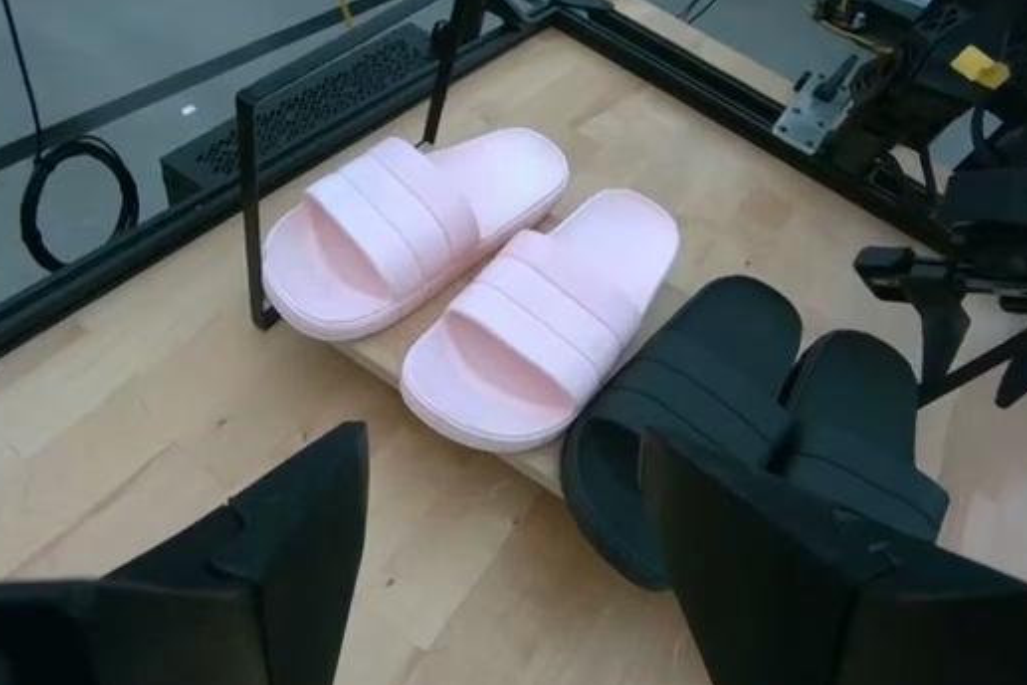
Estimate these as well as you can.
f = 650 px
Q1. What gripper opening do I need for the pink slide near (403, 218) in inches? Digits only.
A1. 3.7

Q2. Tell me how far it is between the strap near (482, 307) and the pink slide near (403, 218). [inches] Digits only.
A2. 2.8

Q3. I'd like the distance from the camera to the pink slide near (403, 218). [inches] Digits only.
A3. 15.0

